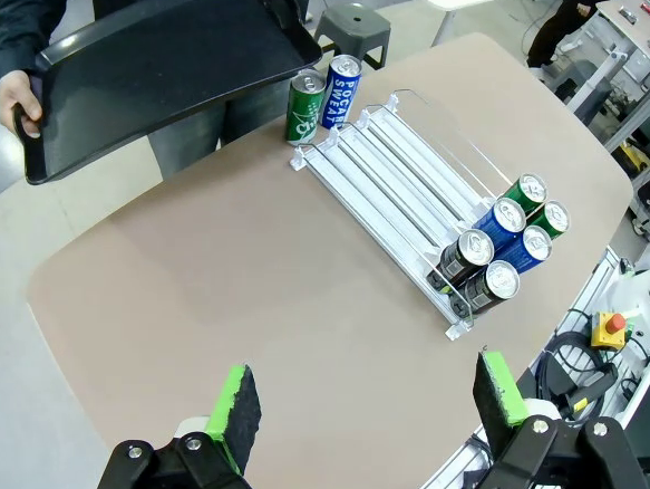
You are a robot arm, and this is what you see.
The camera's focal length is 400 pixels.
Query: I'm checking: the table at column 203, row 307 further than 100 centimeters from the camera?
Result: No
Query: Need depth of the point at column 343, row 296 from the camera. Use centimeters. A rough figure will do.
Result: 57 centimeters
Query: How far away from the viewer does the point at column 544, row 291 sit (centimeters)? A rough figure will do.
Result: 64 centimeters
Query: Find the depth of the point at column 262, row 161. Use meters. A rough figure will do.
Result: 0.64 meters
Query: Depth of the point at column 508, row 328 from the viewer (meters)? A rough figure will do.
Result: 0.60 meters
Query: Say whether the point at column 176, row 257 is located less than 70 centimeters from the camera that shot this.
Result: Yes
